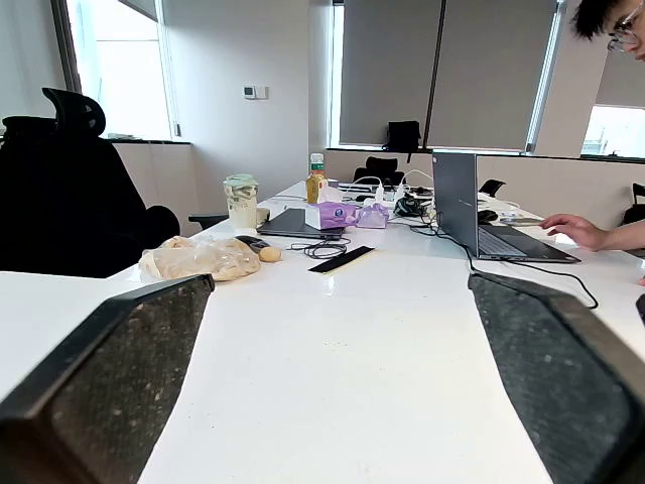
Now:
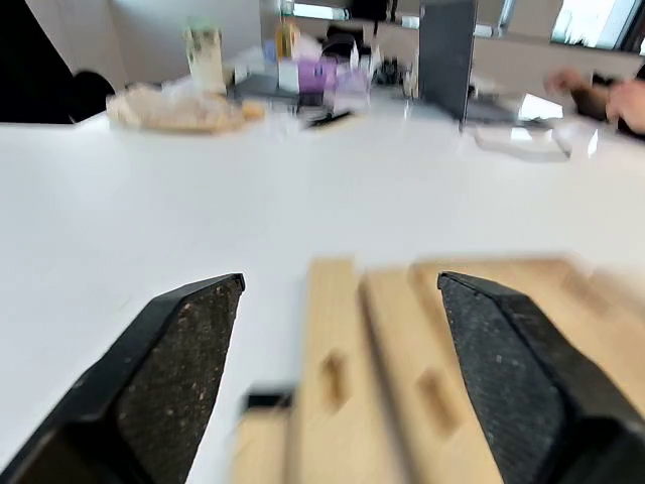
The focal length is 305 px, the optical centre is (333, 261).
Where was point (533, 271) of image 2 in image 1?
out of view
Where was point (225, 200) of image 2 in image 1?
hidden
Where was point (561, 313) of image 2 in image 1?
out of view
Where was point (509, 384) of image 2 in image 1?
on the gripper
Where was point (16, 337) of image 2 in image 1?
out of view
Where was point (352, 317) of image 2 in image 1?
out of view
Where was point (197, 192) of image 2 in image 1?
hidden
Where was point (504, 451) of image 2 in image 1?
on the gripper
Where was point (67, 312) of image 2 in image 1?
out of view
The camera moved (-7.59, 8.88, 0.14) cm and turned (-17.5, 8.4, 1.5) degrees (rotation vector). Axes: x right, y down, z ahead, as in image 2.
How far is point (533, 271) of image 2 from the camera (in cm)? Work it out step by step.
Match in image 1: out of view, so can't triangulate
Depth by eye: about 22.6 cm
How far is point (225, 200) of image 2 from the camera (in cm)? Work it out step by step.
Match in image 1: hidden, so can't triangulate
Depth by eye: about 32.6 cm
